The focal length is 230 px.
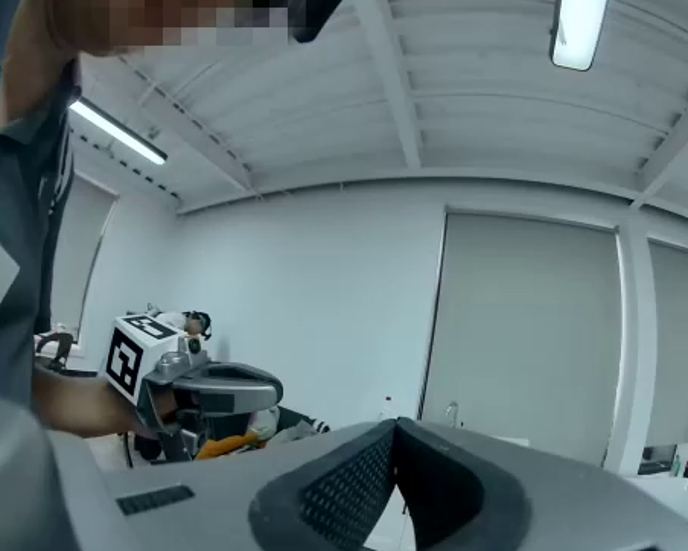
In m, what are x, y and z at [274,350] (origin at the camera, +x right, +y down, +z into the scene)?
(-0.628, 0.647, 1.991)

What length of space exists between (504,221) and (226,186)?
127.06 inches

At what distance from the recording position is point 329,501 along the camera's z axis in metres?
0.056

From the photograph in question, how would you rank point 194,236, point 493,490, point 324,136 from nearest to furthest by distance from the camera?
point 493,490 < point 324,136 < point 194,236

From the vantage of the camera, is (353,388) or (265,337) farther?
(265,337)

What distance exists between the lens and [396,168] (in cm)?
179.8

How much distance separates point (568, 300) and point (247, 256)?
304.9 cm

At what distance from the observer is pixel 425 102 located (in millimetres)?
1328

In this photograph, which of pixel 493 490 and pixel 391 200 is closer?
pixel 493 490

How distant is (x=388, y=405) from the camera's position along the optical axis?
4.621 feet

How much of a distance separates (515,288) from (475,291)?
311 mm

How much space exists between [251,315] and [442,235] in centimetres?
189.0

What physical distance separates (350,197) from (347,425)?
1950 millimetres

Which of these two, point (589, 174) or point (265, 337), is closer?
point (589, 174)

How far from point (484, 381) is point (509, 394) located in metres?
0.208

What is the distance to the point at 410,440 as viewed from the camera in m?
0.080

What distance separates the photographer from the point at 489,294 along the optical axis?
4.905ft

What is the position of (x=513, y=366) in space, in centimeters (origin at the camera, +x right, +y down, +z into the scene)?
(117.6, 62.6, 125.3)

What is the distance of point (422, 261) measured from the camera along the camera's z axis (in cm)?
165.5

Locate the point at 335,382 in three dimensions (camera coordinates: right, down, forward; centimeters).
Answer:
(-8.6, 80.3, 164.4)

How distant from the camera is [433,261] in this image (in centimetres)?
161.7

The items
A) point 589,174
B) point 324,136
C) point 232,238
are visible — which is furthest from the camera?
point 232,238

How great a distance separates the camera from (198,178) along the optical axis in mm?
2889
